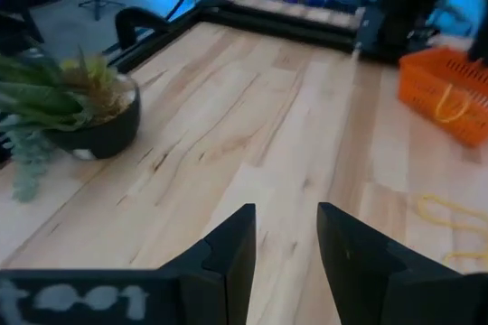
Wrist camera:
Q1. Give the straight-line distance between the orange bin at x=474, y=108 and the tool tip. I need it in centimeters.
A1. About 35.3 centimeters

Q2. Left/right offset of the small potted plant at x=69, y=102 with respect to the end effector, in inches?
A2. Left by 6.9 inches

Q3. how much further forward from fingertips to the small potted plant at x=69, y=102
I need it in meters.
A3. About 0.151 meters

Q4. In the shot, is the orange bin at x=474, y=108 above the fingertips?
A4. Yes

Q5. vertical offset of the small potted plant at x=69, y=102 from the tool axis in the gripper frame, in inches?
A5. Up by 0.9 inches

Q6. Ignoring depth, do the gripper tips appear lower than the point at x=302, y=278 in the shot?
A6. No

